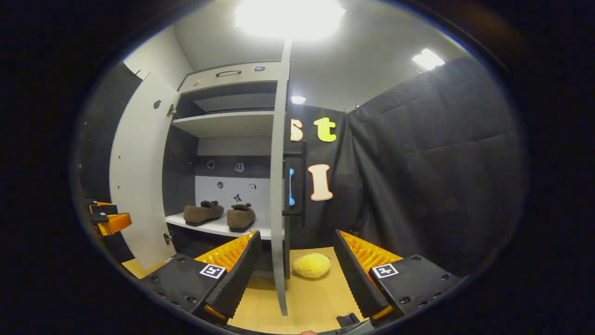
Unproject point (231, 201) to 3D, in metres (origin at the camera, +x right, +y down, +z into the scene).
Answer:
(-0.356, 0.182, 0.721)

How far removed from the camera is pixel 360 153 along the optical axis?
43.55 inches

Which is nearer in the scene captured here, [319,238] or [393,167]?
[393,167]

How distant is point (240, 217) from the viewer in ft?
1.468

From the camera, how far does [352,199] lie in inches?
43.46

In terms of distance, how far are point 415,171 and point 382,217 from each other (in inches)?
15.48

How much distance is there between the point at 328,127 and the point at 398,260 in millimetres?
1391

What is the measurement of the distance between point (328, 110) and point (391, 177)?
38.28 inches

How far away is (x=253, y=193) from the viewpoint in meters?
0.732

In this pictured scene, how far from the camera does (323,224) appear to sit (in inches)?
44.15

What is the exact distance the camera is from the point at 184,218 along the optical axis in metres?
0.396

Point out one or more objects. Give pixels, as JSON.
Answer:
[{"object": "pale wooden floor", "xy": [307, 302]}]

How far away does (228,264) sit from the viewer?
0.078 m

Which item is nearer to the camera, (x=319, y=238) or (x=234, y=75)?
(x=234, y=75)

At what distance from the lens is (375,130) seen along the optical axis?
0.940 metres

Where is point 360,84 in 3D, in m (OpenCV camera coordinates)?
(0.639, -1.016, 1.205)

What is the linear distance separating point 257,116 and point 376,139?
826 millimetres

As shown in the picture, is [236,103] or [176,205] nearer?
[176,205]
